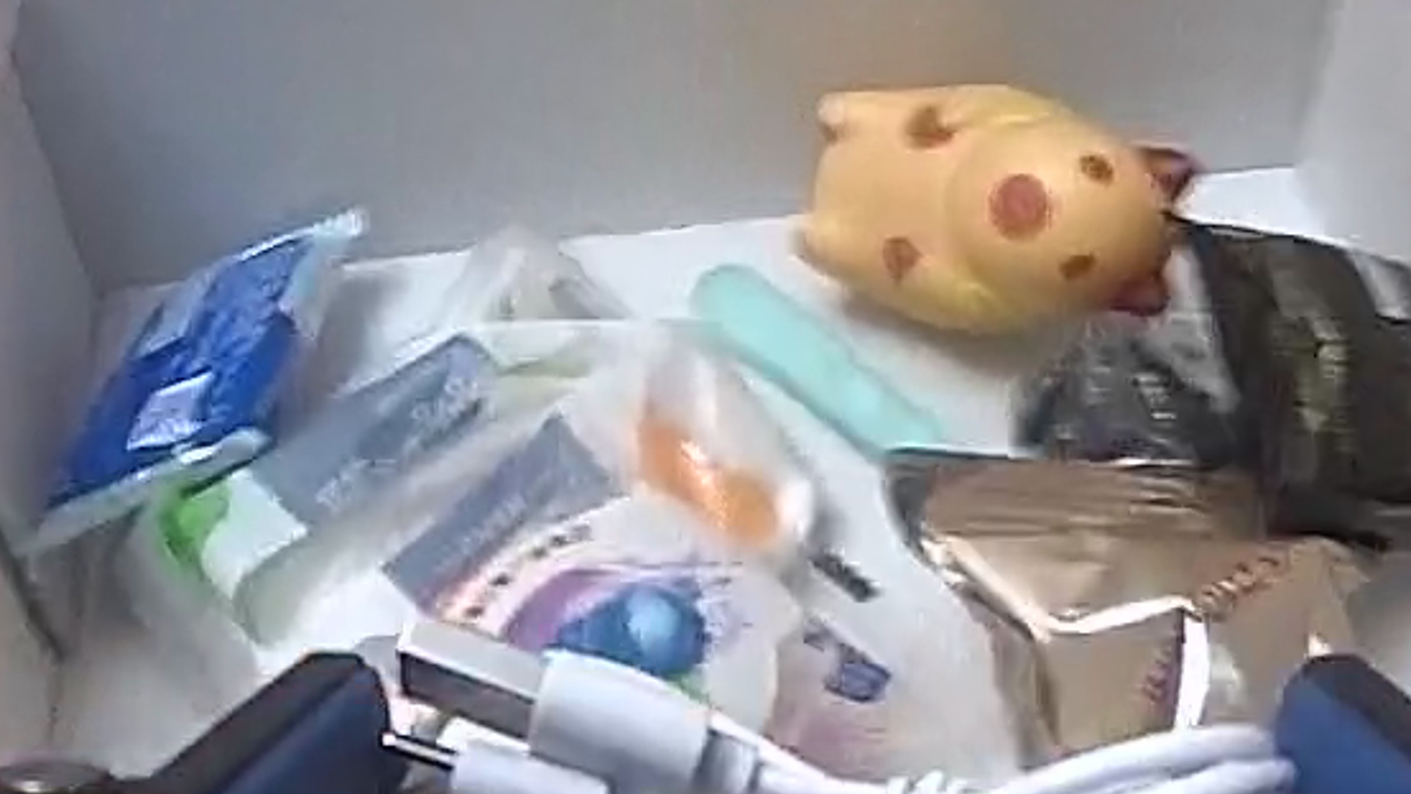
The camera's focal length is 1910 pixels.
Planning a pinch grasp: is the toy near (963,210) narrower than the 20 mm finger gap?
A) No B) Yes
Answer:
A) No
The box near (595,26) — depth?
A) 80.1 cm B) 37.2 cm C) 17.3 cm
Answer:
B) 37.2 cm
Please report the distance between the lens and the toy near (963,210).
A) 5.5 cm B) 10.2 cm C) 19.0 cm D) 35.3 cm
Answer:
D) 35.3 cm
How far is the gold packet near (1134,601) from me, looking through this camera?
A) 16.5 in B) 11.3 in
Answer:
B) 11.3 in
